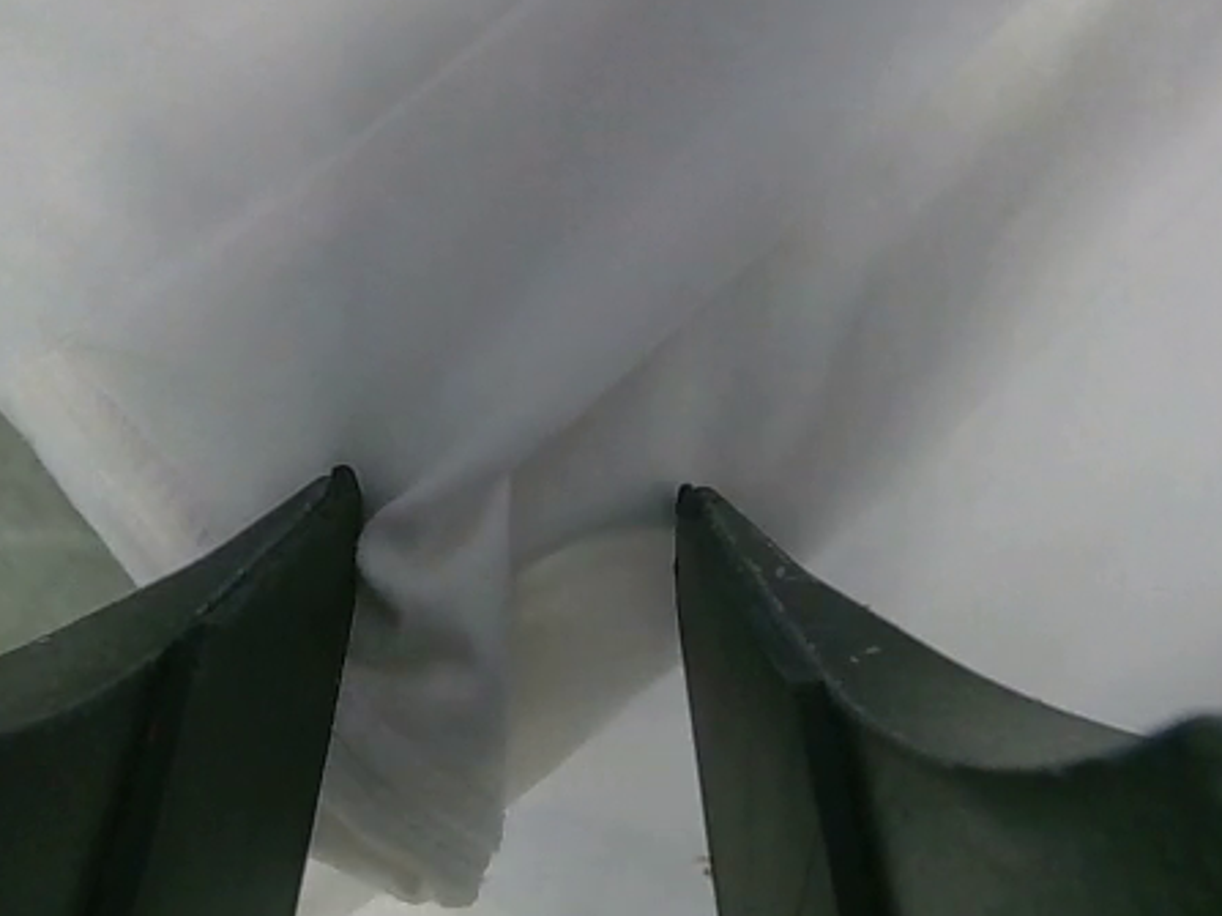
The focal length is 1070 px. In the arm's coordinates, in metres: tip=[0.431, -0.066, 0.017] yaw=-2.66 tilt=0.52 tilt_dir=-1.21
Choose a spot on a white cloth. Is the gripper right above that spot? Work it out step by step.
White cloth: at (878, 127)
Spot straight below the gripper: (514, 505)
Gap right in the image ≈ 0.045 m
Gap up in the image ≈ 0.052 m
Image right, in the arm's axes = (cos(yaw), sin(yaw)) = (cos(-2.66), sin(-2.66)) = (-0.886, -0.463)
Image up, in the arm's axes = (-sin(yaw), cos(yaw)) = (0.463, -0.886)
Move = gap right × image right + gap up × image up = 0.045 × (-0.886, -0.463) + 0.052 × (0.463, -0.886) = (-0.016, -0.067) m
Target = tip + move = (0.431, -0.066) + (-0.016, -0.067) = (0.415, -0.133) m
Length of the move = √((-0.016)² + (-0.067)²) = 0.069 m
Lined up (within 0.02 m)? 0.069 ≥ 0.02, so no
